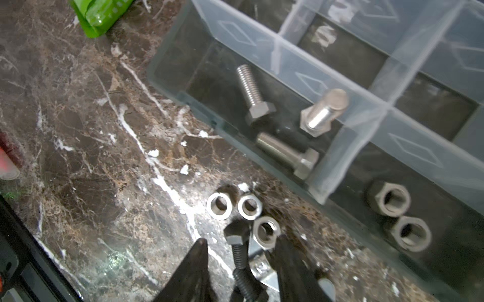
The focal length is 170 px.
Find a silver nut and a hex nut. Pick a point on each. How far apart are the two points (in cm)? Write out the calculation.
Silver nut: at (389, 198), depth ≈ 13.9 cm
Hex nut: at (249, 204), depth ≈ 16.3 cm
Gap in the image plane ≈ 11.3 cm
Depth gap = 16.3 - 13.9 = 2.4 cm
Total distance = √(gap in the image plane² + depth gap²) = √(11.3² + 2.4²) = 11.6 cm
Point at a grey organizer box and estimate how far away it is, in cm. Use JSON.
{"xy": [397, 51], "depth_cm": 13.2}
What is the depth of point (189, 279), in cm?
6.5
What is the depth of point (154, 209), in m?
0.180
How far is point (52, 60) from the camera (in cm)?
20.8
